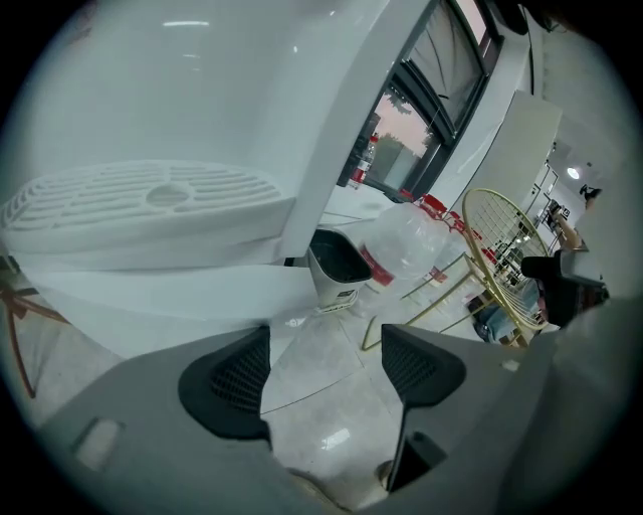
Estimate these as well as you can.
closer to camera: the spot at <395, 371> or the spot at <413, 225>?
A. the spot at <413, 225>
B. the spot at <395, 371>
B
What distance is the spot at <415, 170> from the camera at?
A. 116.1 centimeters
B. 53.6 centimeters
A
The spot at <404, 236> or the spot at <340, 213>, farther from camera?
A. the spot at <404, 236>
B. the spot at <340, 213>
B
